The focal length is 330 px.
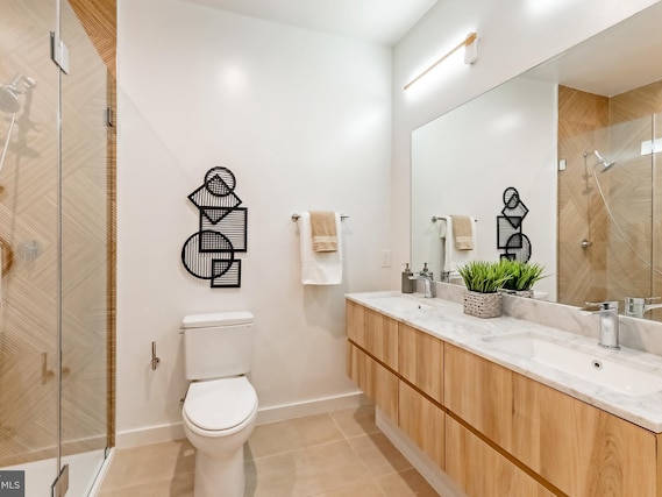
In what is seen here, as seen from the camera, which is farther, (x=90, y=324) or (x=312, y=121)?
(x=312, y=121)

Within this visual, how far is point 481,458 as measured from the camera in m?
1.17

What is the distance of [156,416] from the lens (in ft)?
6.50

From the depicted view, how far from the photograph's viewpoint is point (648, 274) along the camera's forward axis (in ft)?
3.88

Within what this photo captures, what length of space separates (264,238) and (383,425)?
1450mm

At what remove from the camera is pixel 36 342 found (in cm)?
140

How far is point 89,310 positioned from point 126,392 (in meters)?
0.61

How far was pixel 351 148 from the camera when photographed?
8.03 feet

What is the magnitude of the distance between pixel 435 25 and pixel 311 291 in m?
1.91

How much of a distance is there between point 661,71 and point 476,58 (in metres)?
0.87

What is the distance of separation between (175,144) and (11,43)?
2.69ft

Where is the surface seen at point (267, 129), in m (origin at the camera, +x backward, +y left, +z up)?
(-2.20, 0.44, 0.80)

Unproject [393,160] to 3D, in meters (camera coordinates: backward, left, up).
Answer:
(-2.57, -0.48, 0.69)

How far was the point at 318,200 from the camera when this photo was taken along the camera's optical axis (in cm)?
234

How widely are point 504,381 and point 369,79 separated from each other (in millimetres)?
2231

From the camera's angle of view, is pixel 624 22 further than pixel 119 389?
No

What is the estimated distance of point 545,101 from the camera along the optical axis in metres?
1.54

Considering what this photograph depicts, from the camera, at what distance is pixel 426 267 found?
2219mm

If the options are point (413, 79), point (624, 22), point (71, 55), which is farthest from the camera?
point (413, 79)

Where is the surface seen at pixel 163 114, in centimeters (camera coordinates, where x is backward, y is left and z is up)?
(-197, 104, 83)

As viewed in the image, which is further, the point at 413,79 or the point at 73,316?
the point at 413,79

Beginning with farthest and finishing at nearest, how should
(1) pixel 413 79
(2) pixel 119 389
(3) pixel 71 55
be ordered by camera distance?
1. (1) pixel 413 79
2. (2) pixel 119 389
3. (3) pixel 71 55

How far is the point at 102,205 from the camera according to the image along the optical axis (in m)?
1.81
